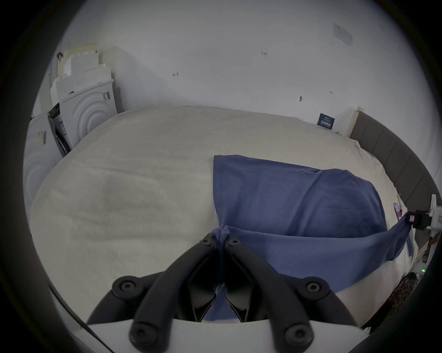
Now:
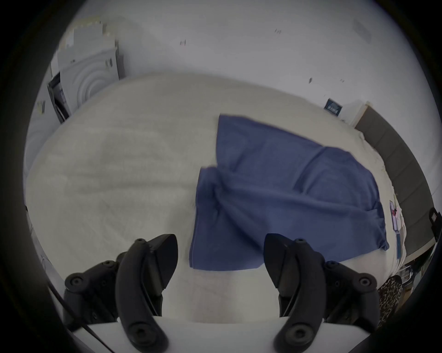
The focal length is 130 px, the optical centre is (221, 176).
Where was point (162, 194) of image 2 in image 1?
[166, 245]
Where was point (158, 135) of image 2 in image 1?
[156, 182]
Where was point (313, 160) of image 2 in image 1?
[310, 190]
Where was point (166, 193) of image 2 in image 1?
[169, 244]
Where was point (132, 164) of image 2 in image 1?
[134, 213]
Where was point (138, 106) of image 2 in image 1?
[135, 148]
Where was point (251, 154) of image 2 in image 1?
[247, 197]
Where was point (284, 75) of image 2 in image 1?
[275, 98]
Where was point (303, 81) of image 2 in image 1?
[293, 100]
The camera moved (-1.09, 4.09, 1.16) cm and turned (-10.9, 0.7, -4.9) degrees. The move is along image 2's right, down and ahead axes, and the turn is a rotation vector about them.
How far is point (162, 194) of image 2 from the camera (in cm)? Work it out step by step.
Match in image 1: (166, 245)
Lens distortion: too large to triangulate
Estimated depth ≈ 18.8 cm
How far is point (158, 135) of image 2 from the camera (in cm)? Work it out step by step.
Match in image 1: (156, 182)
Lens distortion: too large to triangulate
Estimated depth ≈ 26.3 cm
